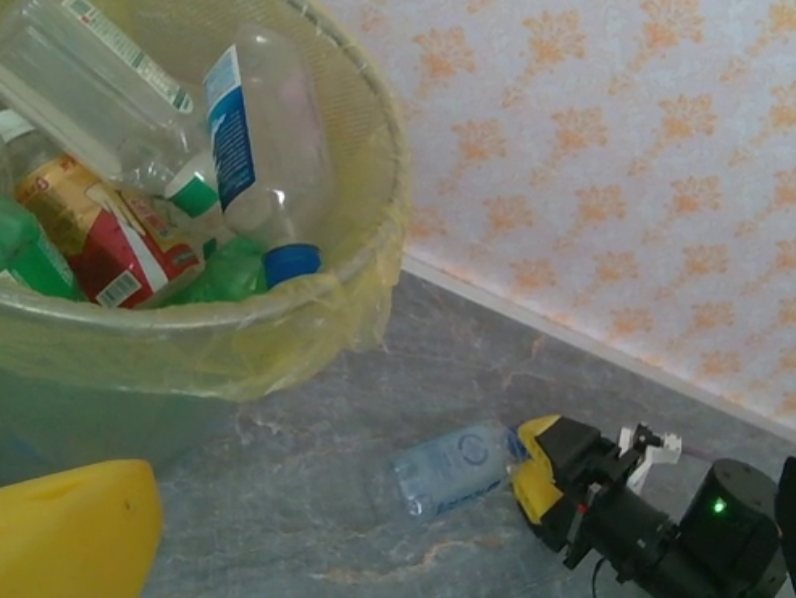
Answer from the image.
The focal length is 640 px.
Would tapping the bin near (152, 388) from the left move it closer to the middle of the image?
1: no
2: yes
2
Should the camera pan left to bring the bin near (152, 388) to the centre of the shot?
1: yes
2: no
1
